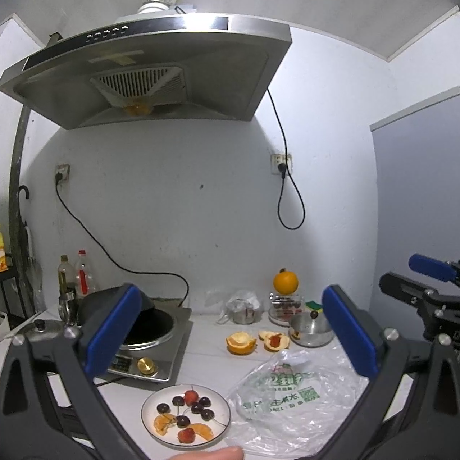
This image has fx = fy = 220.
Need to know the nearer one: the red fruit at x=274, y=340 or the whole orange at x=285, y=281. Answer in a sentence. Checking the red fruit at x=274, y=340 against the whole orange at x=285, y=281, the one with less depth is the red fruit.
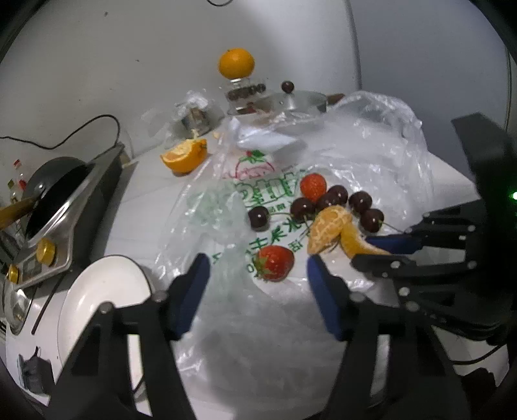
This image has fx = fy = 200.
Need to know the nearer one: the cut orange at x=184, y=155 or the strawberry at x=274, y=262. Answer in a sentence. Checking the cut orange at x=184, y=155 against the strawberry at x=274, y=262, the one with less depth is the strawberry.
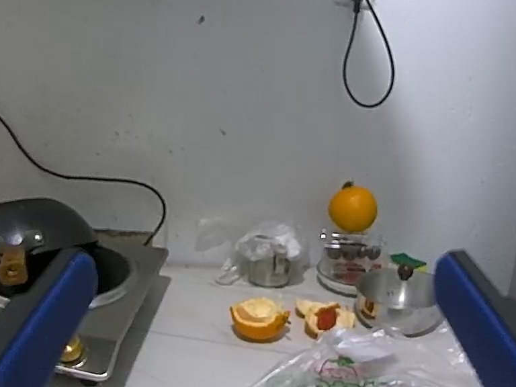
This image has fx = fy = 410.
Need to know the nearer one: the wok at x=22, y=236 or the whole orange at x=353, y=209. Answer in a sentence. Checking the wok at x=22, y=236 against the whole orange at x=353, y=209, the one with less depth is the wok.
